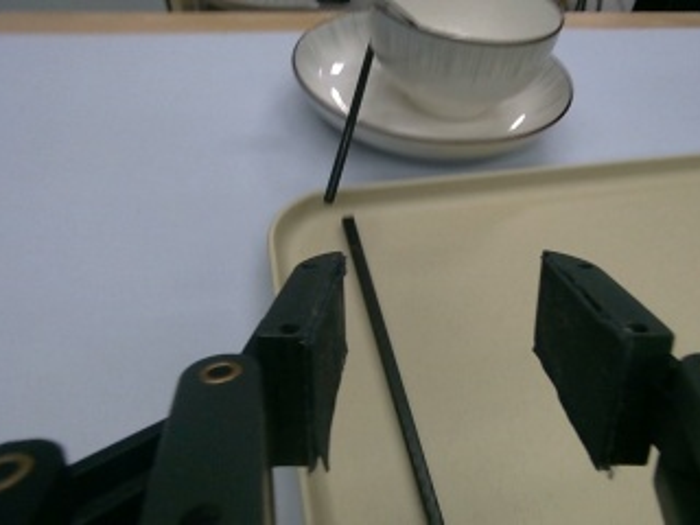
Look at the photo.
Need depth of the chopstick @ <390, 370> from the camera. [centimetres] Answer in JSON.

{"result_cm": 18.5}

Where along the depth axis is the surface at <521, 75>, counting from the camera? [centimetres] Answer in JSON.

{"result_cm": 25.5}

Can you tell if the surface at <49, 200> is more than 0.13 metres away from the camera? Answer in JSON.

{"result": true}

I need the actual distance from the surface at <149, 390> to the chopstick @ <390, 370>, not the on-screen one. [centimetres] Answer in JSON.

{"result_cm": 9.0}

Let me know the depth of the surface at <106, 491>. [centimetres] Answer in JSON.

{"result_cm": 6.4}

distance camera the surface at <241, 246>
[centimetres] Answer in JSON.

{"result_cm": 23.4}

